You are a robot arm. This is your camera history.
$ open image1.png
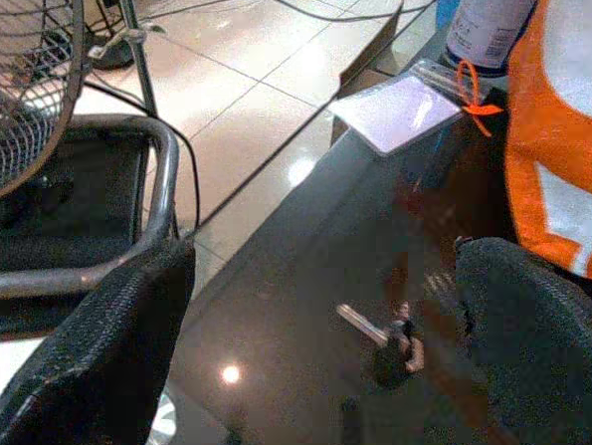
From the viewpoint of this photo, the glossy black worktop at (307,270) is 0.219 meters away.
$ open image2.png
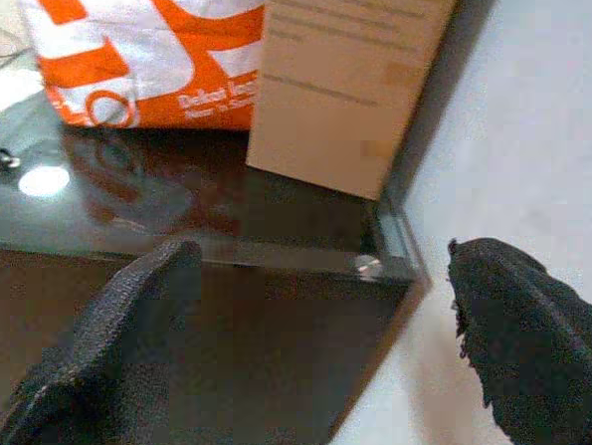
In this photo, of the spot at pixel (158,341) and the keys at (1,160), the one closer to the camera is the spot at pixel (158,341).
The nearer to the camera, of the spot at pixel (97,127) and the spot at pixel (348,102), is the spot at pixel (348,102).
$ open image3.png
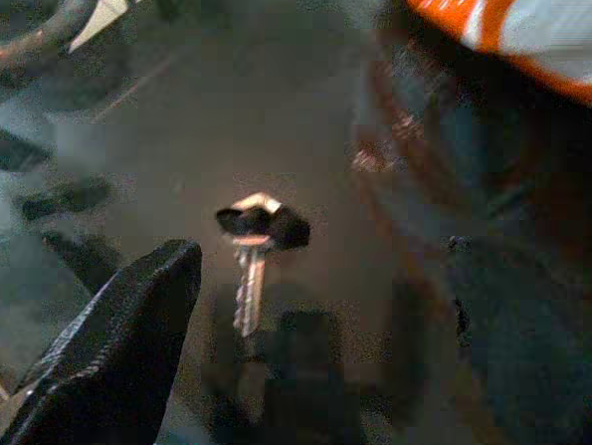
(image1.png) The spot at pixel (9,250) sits 0.403 meters from the camera.
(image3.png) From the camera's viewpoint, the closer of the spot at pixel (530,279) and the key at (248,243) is the spot at pixel (530,279).
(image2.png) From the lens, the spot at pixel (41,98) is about 0.567 meters away.
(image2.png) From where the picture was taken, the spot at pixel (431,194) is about 0.454 meters away.
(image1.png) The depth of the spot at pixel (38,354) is 0.060 meters.
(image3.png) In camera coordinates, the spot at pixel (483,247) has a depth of 0.086 meters.
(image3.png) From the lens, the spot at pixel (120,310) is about 0.068 meters away.
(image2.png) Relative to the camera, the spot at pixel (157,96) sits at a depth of 0.485 meters.
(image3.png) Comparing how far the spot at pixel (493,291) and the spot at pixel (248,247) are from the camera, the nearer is the spot at pixel (493,291).
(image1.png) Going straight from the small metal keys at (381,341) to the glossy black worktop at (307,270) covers 0.053 meters.
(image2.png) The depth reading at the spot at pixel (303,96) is 0.441 meters.
